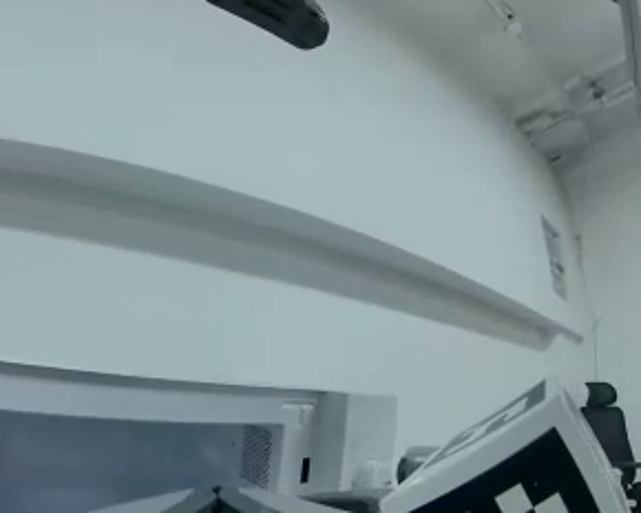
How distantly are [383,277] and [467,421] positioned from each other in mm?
814

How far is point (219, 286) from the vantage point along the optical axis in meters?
0.87

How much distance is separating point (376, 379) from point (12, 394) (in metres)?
1.14

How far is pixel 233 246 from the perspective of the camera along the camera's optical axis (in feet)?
3.07

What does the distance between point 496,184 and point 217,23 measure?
155.9cm

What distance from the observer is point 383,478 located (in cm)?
26.4

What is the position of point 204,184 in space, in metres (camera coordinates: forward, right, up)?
(0.781, -0.269, 0.182)

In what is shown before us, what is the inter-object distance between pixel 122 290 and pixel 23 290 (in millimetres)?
242

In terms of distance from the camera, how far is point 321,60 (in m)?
1.22

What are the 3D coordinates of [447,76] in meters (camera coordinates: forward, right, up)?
(1.946, 0.762, 1.034)

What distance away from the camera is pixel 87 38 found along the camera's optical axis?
0.70 m

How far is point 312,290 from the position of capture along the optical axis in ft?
3.50

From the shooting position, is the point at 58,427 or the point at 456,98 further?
the point at 456,98

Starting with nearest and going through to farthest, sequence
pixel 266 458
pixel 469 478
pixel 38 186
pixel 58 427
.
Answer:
pixel 469 478 → pixel 266 458 → pixel 58 427 → pixel 38 186

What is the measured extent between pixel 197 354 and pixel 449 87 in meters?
1.95

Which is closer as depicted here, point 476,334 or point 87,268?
point 87,268

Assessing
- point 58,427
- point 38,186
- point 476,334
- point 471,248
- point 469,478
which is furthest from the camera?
point 476,334

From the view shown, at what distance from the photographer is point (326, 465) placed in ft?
0.84

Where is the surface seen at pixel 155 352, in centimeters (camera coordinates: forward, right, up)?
(71.2, -39.1, -22.7)

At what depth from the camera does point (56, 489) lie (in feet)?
0.86

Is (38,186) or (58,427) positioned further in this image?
(38,186)

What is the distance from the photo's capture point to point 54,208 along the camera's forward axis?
0.66m

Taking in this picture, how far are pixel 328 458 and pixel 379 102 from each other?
135.8cm
